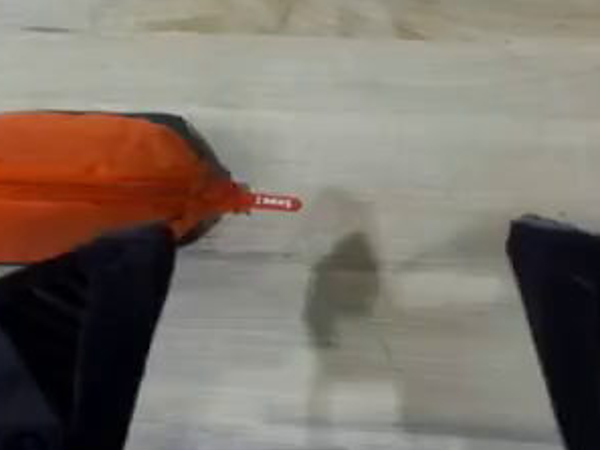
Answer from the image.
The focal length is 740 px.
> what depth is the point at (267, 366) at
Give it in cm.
42.6 cm
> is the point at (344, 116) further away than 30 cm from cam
yes
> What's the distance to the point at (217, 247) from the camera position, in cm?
43.5 cm
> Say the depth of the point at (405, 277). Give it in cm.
41.8 cm
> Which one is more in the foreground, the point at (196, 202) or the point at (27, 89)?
the point at (196, 202)
